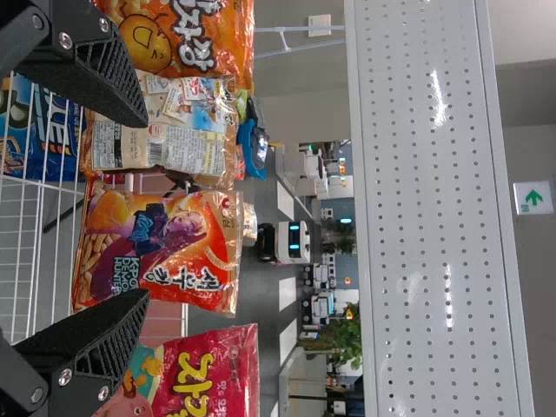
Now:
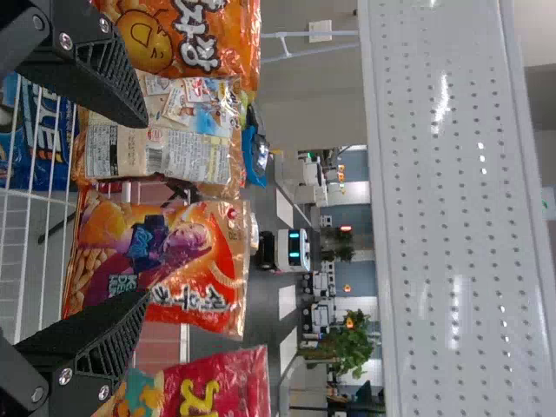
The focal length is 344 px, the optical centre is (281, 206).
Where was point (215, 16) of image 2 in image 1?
[211, 19]
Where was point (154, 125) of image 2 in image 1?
[154, 122]
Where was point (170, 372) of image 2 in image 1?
[169, 345]
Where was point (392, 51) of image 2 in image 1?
[375, 53]
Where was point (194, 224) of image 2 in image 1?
[191, 212]
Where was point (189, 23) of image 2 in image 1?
[187, 26]
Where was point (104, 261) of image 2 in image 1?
[110, 245]
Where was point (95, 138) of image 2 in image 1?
[101, 133]
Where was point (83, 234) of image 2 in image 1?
[91, 220]
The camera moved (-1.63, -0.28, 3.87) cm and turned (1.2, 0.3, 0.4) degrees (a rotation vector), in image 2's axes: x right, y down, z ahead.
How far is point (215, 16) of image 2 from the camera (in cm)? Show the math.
Same point in image 1: (211, 19)
Lens distortion: small
Without the rotation = (211, 19) rotated by (-1.2, -0.3, -0.4) degrees = (209, 29)
Disparity in y = 29 - 16 = 13 px
Pixels from centre = 29 - 206 = -177 px
Depth = (focal length · move down - pixels from centre · move ahead) / disparity = (344 · (-0.28) - (-177) · 3.87) / 13 = (-96.32 - (-684.99)) / 13 = 588.67 / 13 = 45.3 cm
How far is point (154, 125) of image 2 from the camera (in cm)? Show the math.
Same point in image 1: (154, 122)
Lens distortion: small
Without the rotation = (154, 122) rotated by (-1.2, -0.3, -0.4) degrees = (152, 130)
Disparity in y = 130 - 125 = 5 px, too small to triangulate
Depth ≈ 40.4 cm
